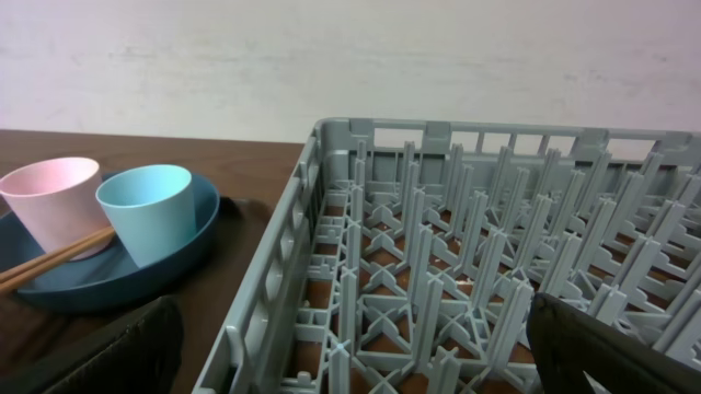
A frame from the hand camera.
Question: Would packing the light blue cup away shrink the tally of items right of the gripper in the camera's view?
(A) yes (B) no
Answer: B

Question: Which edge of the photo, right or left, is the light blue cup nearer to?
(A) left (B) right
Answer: A

